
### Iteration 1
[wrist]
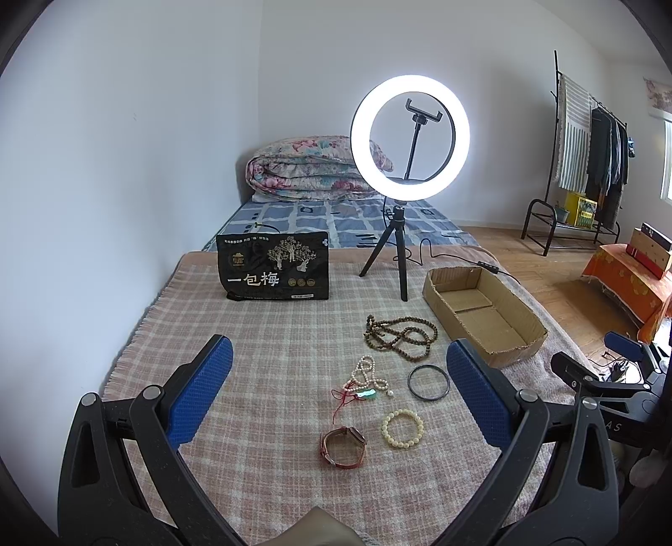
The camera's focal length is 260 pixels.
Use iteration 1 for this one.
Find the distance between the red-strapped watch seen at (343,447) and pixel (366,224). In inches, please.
34.0


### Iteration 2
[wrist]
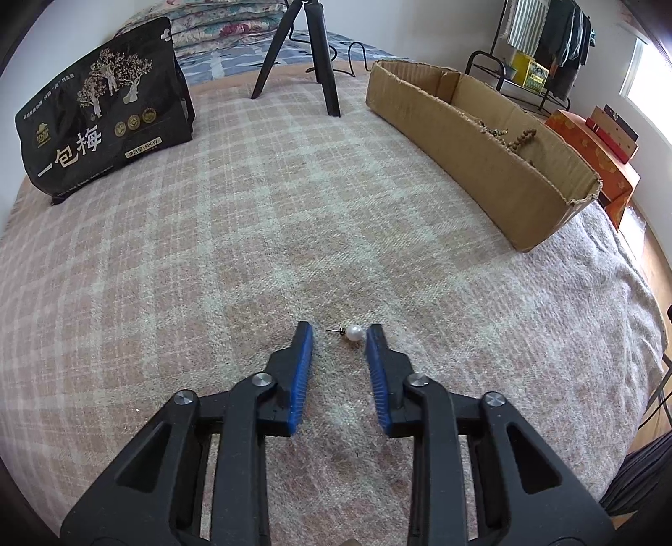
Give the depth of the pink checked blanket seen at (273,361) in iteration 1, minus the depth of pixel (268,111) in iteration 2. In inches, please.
5.4

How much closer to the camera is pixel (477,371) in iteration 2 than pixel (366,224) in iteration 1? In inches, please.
35.8

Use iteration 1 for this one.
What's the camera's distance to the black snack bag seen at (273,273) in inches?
20.9

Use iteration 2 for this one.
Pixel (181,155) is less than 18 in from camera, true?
yes

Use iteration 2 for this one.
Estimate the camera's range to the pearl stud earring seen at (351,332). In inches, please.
4.9

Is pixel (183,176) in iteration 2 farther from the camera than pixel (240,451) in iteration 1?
no

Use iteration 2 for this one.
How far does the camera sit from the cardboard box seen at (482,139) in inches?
6.0

